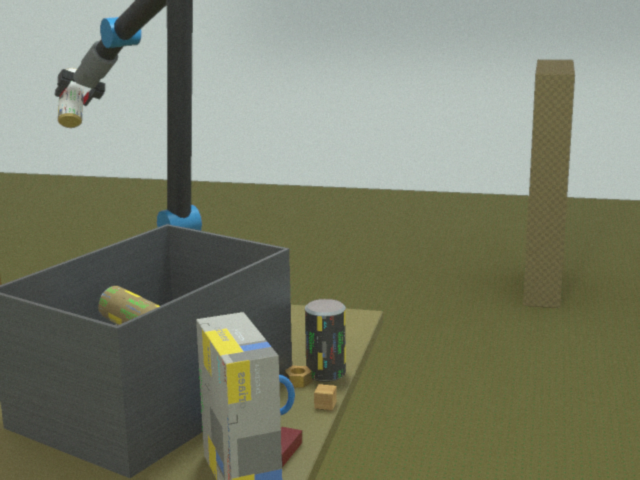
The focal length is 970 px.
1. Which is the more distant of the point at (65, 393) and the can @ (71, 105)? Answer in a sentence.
That would be the can @ (71, 105).
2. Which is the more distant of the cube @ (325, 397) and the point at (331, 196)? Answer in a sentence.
That would be the point at (331, 196).
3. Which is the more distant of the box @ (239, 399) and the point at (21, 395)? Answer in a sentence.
That would be the point at (21, 395).
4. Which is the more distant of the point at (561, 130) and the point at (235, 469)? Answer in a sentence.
That would be the point at (561, 130).
